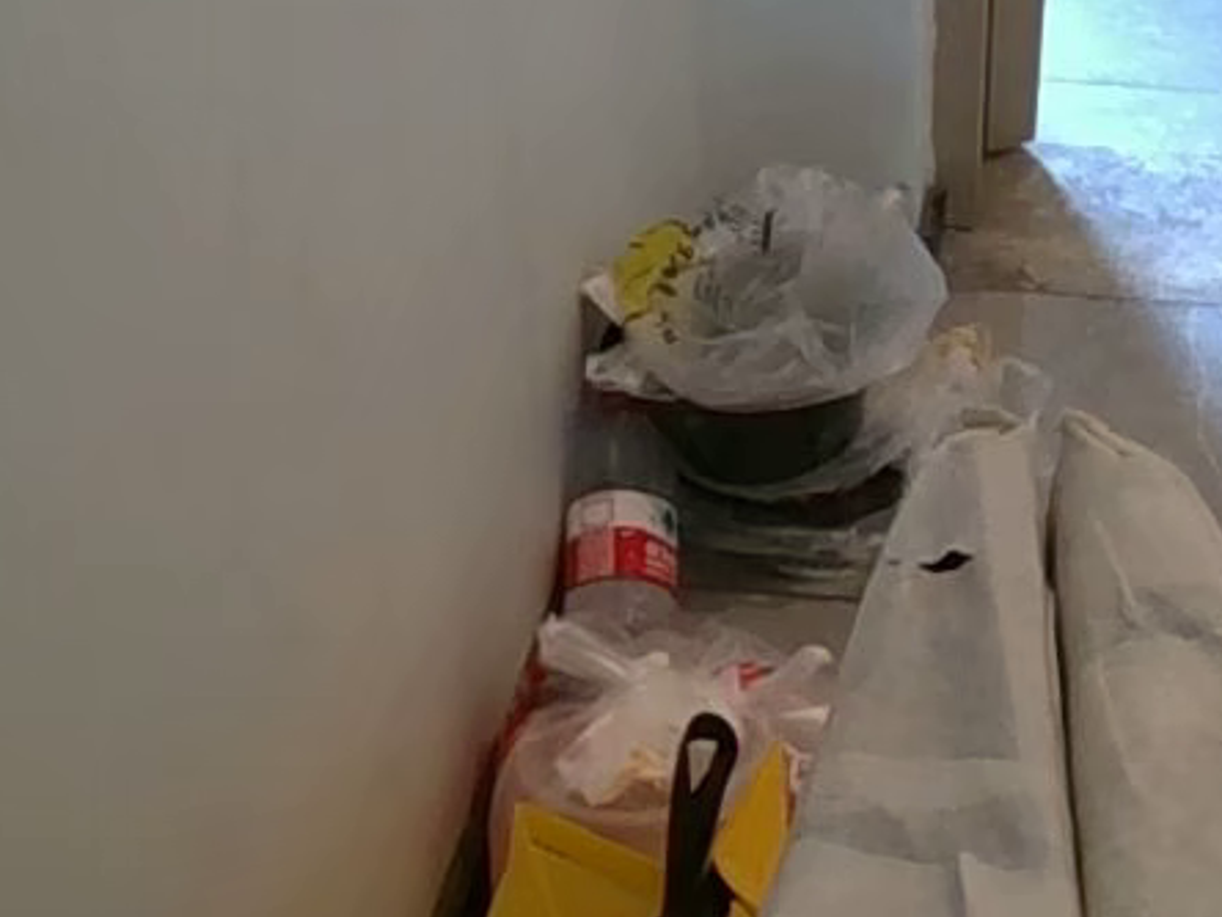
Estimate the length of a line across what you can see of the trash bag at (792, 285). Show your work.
Physical size ≈ 19.4 cm
Endpoints: (613, 311), (937, 265)
Apparent size = √((937 − 613)² + (311 − 265)²) = 327 px
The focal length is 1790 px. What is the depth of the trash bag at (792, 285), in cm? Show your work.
Depth = focal length × physical size ÷ apparent size = 1790 × 19.4 ÷ 327 = 106.2 cm
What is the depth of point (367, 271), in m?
0.736
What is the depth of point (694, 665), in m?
0.914
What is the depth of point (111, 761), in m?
0.564
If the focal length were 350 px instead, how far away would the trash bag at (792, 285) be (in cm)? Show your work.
Depth = focal length × physical size ÷ apparent size = 350 × 19.4 ÷ 327 = 20.8 cm
